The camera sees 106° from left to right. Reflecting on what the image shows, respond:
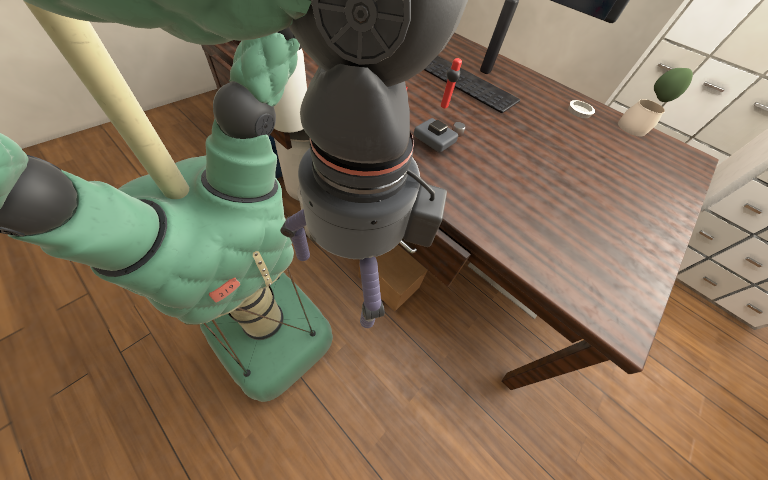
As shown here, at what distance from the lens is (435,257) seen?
42.82 inches

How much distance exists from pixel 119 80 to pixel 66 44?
6.6cm

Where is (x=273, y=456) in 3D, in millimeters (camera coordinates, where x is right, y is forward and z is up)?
(-456, 1196, -893)

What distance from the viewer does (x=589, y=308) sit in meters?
0.864

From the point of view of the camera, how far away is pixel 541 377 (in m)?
1.204

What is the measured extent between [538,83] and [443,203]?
1908mm

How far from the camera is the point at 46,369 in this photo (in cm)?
127.9

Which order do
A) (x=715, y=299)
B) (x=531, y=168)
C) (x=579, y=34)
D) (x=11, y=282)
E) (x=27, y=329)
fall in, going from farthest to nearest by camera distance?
(x=579, y=34) > (x=715, y=299) > (x=11, y=282) > (x=27, y=329) > (x=531, y=168)

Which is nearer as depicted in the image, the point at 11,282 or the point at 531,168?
the point at 531,168

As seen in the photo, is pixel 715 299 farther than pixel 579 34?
No

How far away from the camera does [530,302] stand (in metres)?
0.952

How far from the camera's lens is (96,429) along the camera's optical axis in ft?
3.879

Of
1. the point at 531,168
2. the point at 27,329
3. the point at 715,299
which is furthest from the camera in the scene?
the point at 715,299

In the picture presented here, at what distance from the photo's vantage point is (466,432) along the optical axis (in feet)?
4.332

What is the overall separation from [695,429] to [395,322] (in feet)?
5.136

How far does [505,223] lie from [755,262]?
67.54 inches

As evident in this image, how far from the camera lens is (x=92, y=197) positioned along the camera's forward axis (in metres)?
0.487

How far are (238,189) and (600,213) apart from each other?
123.7 cm

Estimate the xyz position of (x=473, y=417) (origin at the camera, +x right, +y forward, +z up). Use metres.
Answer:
(0.419, 1.358, -0.831)

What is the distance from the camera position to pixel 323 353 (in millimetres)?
1377

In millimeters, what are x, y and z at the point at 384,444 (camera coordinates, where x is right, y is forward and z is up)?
(2, 1261, -889)

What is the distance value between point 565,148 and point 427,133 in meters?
0.677
